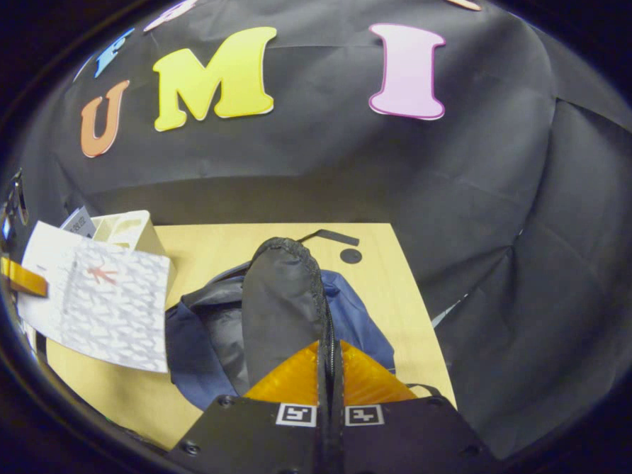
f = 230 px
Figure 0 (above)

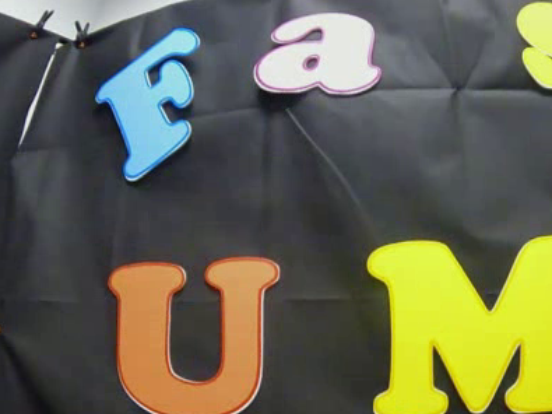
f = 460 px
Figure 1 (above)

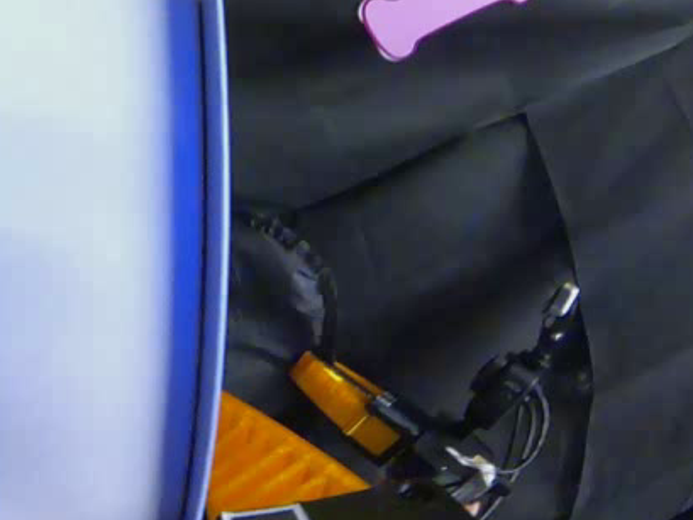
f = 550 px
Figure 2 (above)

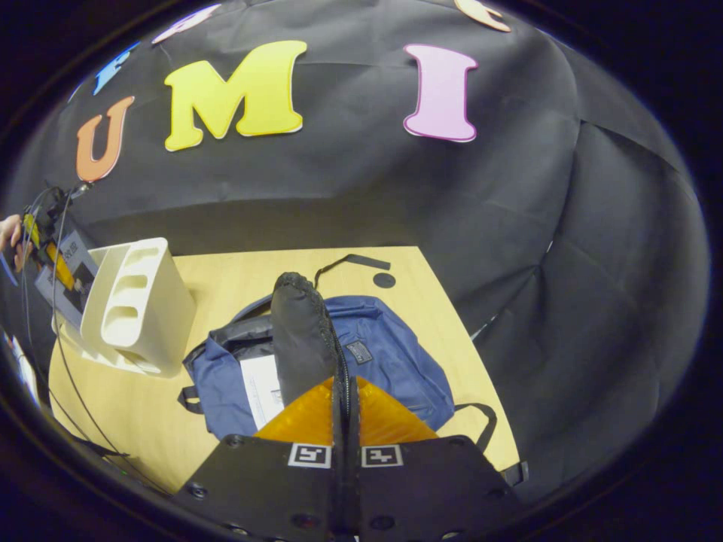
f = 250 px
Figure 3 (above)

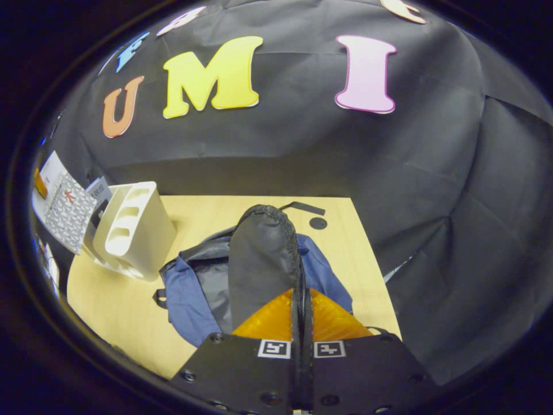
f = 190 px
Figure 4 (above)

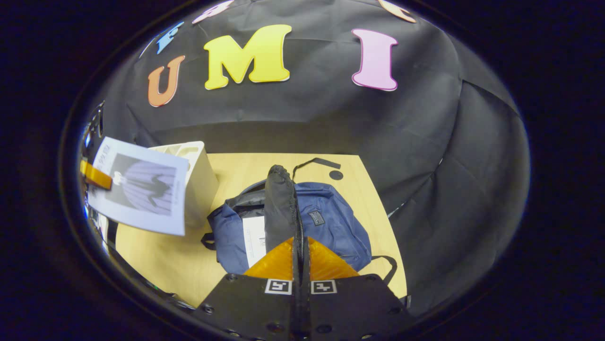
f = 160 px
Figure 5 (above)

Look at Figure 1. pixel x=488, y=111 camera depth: 0.615 m
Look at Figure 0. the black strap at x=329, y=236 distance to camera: 0.653 m
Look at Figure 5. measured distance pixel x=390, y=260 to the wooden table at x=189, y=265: 0.616 m
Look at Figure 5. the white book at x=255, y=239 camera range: 0.386 m
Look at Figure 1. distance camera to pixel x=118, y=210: 0.749 m
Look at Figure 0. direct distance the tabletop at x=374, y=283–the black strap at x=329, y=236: 0.203 m
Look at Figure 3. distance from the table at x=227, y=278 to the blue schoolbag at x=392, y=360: 0.466 m
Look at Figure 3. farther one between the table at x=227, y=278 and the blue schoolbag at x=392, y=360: The table
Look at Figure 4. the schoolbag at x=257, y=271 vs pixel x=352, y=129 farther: Pixel x=352, y=129
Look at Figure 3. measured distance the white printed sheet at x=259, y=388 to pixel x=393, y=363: 0.242 m
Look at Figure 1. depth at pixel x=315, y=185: 0.665 m
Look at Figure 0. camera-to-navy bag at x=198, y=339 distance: 0.370 m
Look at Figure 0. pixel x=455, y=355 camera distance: 0.732 m
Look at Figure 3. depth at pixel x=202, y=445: 0.249 m
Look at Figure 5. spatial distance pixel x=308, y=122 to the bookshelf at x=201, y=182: 0.454 m
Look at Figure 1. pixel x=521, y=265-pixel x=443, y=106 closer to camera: Pixel x=521, y=265
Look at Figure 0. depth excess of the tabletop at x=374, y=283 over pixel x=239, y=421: 0.476 m
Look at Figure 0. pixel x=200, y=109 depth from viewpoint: 0.461 m
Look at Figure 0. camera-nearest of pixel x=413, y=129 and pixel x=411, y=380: Pixel x=411, y=380
